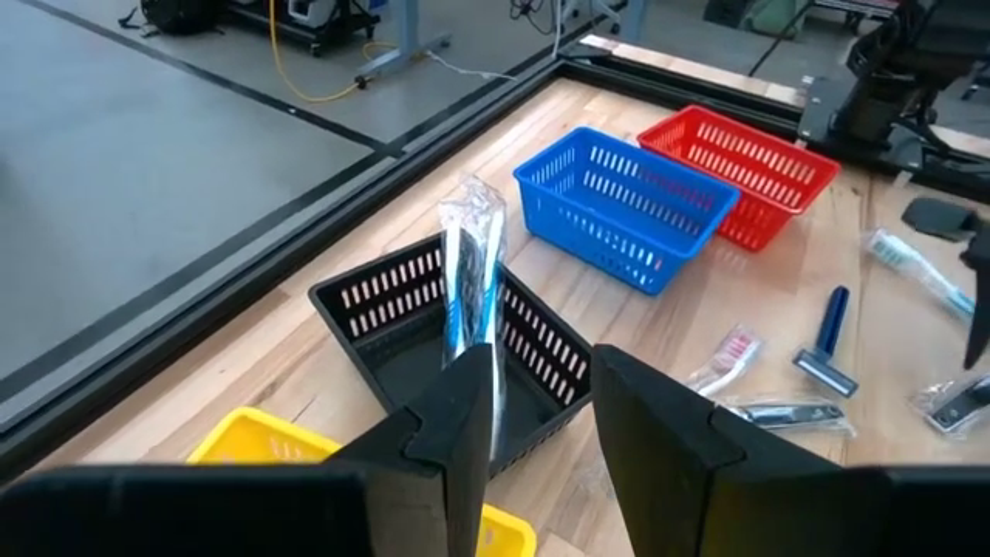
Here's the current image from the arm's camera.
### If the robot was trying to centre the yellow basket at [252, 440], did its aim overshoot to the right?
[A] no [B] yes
[B] yes

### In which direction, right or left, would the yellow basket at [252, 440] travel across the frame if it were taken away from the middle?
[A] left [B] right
[A] left

